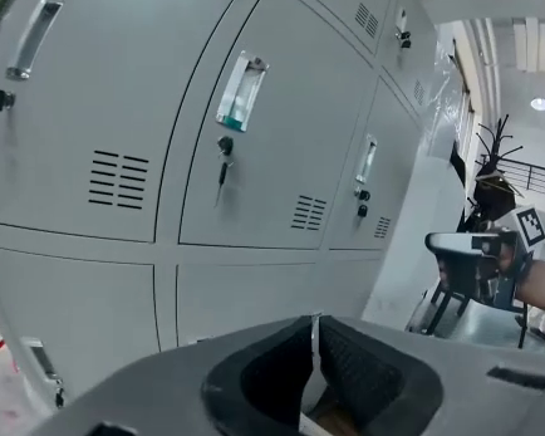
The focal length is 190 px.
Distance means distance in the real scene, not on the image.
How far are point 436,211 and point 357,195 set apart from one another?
11.76 inches

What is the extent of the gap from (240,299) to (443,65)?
1129 mm

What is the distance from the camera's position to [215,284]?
294mm

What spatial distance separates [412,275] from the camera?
0.482 meters

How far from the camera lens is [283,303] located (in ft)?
1.238

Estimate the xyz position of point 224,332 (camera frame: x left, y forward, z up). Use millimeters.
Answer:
(97, 326, -210)

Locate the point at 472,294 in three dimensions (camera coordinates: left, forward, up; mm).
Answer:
(-290, 171, -116)

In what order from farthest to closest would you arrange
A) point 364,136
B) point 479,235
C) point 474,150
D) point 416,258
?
point 474,150, point 416,258, point 364,136, point 479,235

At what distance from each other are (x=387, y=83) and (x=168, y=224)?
0.521 meters

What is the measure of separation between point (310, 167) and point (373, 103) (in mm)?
223

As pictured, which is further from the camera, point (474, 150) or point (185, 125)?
point (474, 150)

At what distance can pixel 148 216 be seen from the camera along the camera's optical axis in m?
0.227

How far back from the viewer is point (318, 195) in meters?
0.341

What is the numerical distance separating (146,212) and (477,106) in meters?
6.665

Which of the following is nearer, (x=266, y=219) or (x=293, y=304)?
(x=266, y=219)

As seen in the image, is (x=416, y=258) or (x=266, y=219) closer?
(x=266, y=219)

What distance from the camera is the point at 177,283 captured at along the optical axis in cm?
26.5

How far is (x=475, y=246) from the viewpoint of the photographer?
6.16 inches

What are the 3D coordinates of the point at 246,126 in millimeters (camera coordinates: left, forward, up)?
(38, 250, 124)

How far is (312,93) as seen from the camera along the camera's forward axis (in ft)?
0.901

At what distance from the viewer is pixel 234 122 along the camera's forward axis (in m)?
0.241

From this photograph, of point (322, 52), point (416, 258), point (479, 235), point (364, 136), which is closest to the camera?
point (479, 235)

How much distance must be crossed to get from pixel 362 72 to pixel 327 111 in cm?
13.8
